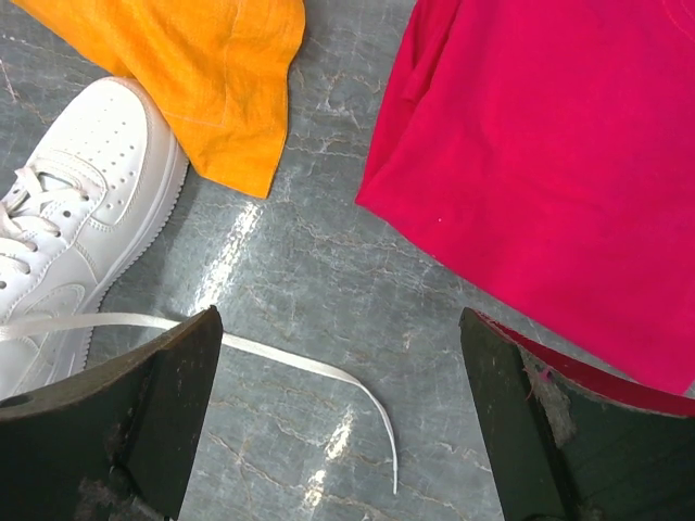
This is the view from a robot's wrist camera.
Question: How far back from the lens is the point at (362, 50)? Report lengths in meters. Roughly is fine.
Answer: 0.31 meters

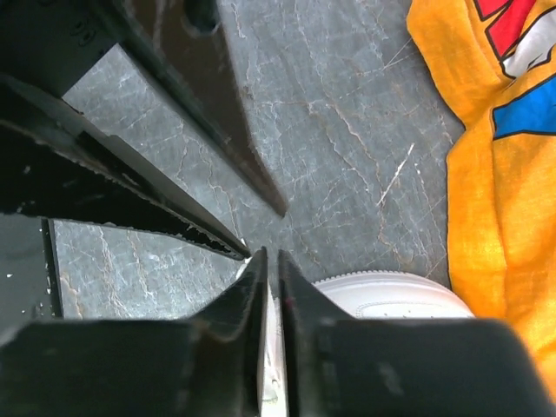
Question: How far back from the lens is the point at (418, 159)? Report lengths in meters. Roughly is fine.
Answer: 0.31 meters

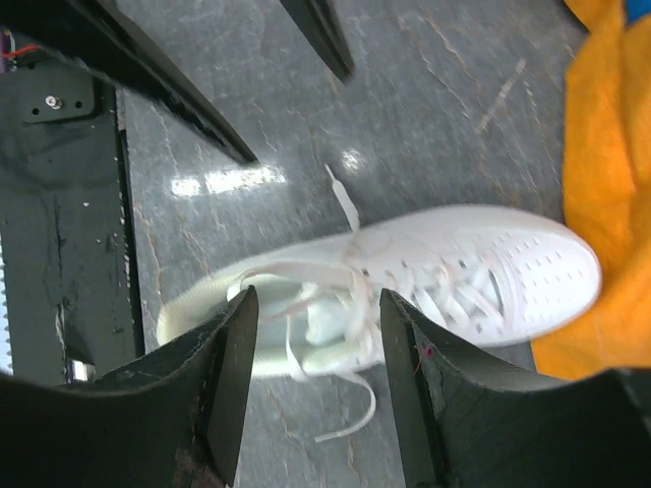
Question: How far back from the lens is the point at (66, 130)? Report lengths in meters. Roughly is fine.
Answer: 0.34 meters

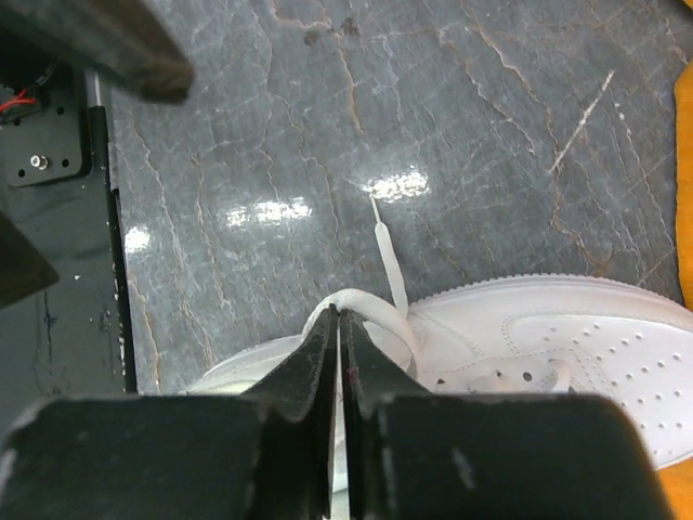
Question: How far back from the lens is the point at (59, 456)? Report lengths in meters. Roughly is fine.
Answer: 0.03 meters

